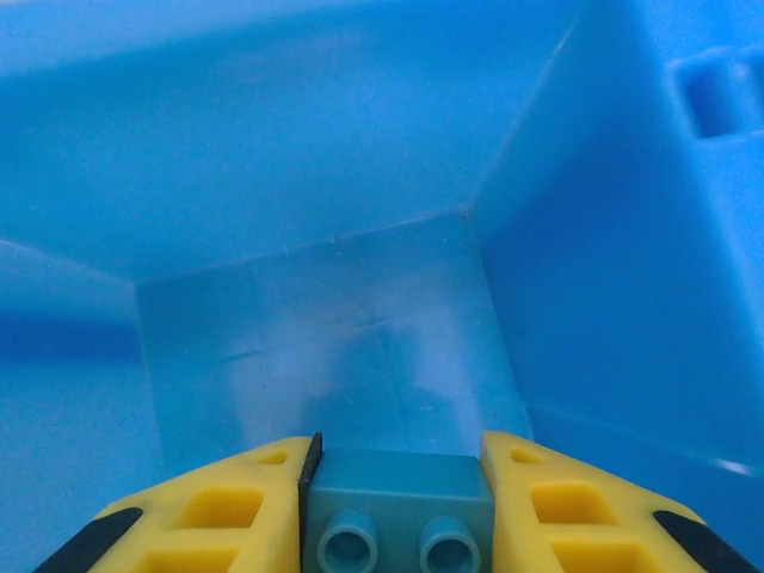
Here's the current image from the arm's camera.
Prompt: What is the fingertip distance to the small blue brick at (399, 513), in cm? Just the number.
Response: 1.9

